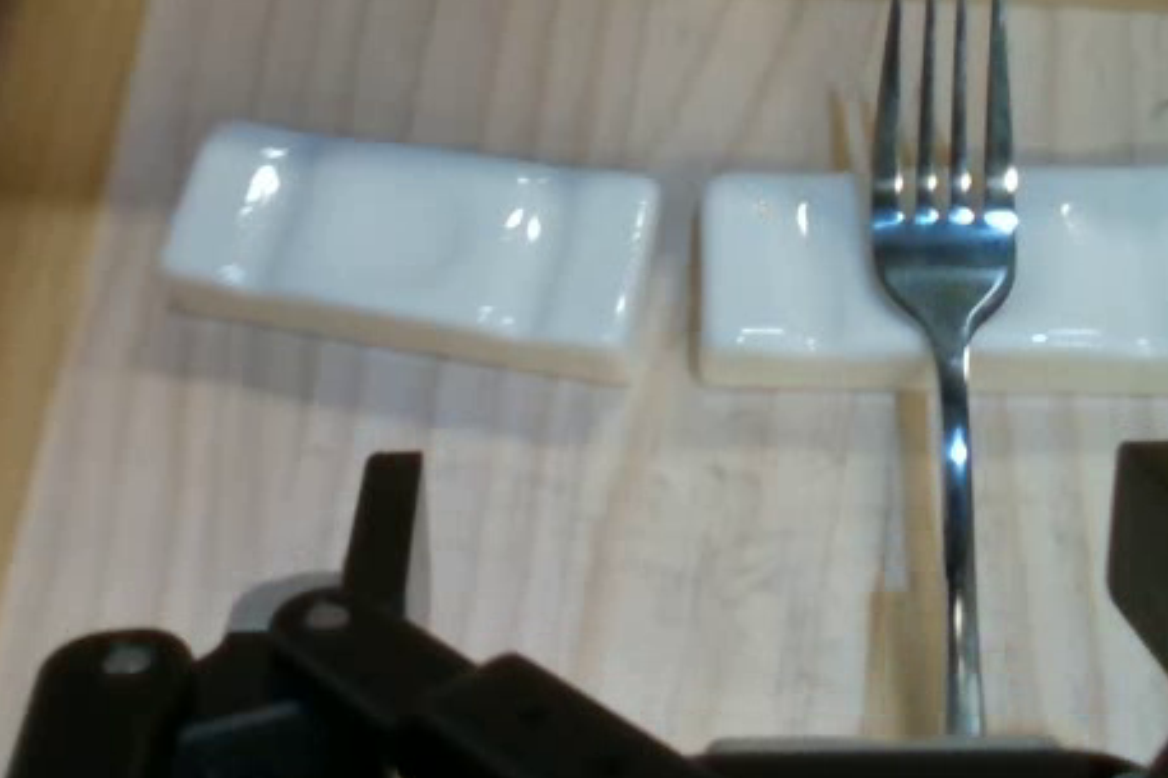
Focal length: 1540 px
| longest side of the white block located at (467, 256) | 10 cm. |
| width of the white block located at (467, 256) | 4 cm. |
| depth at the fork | 30 cm. |
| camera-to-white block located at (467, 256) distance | 32 cm. |
